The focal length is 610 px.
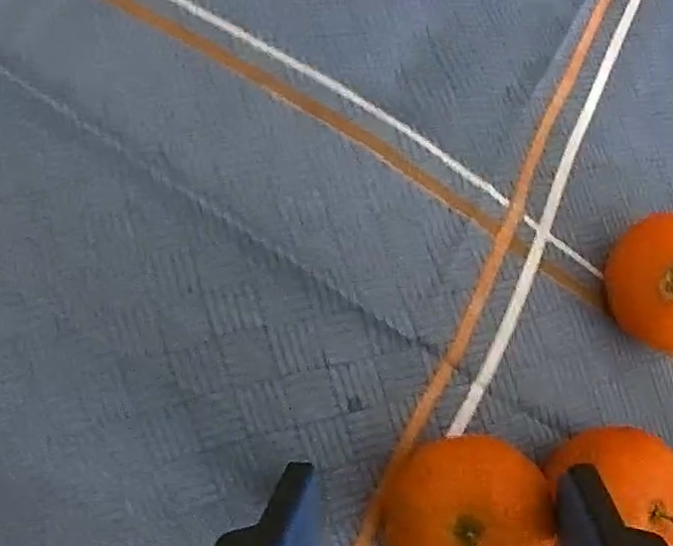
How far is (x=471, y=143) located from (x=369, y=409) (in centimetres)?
7.2

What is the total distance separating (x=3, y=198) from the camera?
0.404ft

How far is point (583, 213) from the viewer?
0.156 meters

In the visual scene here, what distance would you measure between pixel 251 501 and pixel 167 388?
0.098 feet

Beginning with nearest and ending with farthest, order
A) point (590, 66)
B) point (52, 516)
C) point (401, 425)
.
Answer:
point (52, 516), point (401, 425), point (590, 66)

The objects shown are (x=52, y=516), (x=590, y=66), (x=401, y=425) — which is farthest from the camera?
(x=590, y=66)

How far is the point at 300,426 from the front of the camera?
0.130m

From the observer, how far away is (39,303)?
12.1cm

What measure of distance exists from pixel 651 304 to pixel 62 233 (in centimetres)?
13.8

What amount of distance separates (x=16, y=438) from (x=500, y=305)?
0.384ft

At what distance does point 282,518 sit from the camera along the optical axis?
92 mm

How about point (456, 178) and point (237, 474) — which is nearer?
point (237, 474)

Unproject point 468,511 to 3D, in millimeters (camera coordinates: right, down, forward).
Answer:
(24, 46, 108)

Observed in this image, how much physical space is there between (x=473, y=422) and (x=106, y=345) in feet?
0.280

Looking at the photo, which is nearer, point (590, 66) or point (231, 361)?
point (231, 361)

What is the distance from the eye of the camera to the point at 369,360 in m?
0.136

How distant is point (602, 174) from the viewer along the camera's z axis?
16.1 centimetres

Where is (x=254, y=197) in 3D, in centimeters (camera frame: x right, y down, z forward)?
(-1.9, -1.7, 13.6)

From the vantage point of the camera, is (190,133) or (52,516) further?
(190,133)

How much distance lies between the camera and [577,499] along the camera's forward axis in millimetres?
94

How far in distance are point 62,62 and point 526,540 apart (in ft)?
0.488

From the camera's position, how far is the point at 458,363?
14.0 cm

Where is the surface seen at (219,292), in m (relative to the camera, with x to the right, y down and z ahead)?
(-0.026, 0.004, 0.131)
